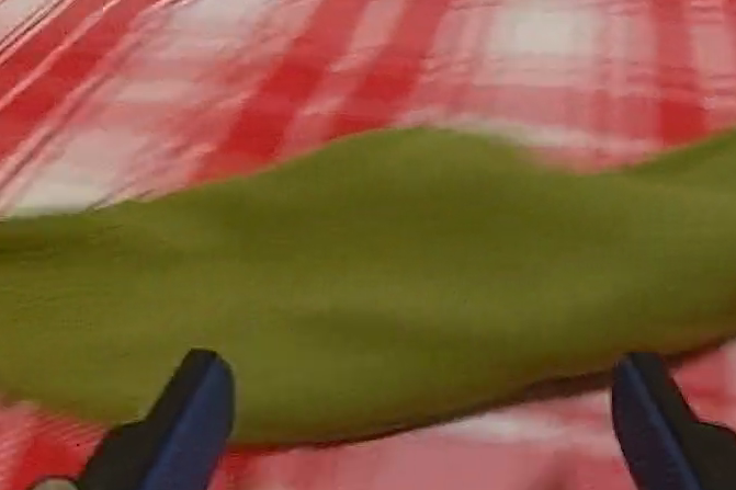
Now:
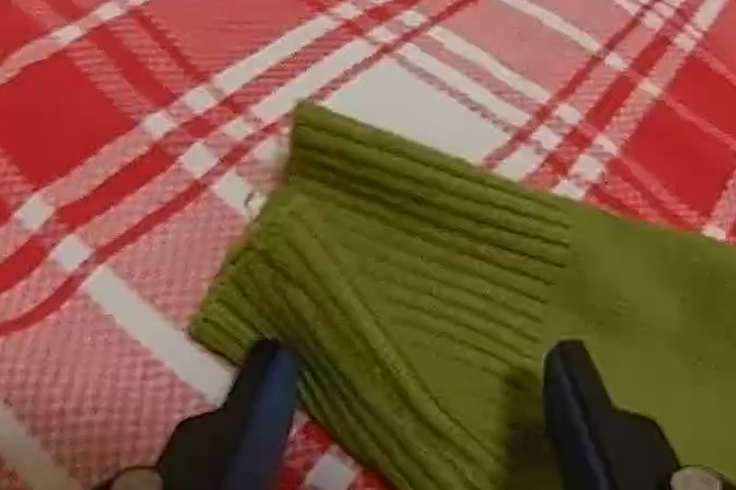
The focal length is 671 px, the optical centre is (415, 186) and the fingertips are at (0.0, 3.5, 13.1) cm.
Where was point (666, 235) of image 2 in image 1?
[212, 191]
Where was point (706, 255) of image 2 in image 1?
[224, 191]
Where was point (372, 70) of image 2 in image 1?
[37, 179]
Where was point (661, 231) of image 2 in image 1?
[215, 189]
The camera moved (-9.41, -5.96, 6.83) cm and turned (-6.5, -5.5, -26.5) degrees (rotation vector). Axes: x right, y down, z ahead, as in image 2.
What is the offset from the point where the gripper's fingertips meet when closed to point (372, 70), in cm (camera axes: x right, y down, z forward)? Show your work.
Match in image 1: (37, 179)
Lens distortion: too large to triangulate
Depth by eye ≈ 17.4 cm
Right of the camera = (x - centre x) × depth / focal length = (372 - 415) × 17.4 / 671 = -1.1 cm
Down from the camera = (y - centre y) × depth / focal length = (70 - 186) × 17.4 / 671 = -3.0 cm
Offset = (right, down, depth) - fingertips = (-1.1, -3.0, 17.4) - (0.0, 3.5, 13.1) = (-1.1, -6.5, 4.3) cm
Between the fingers? no
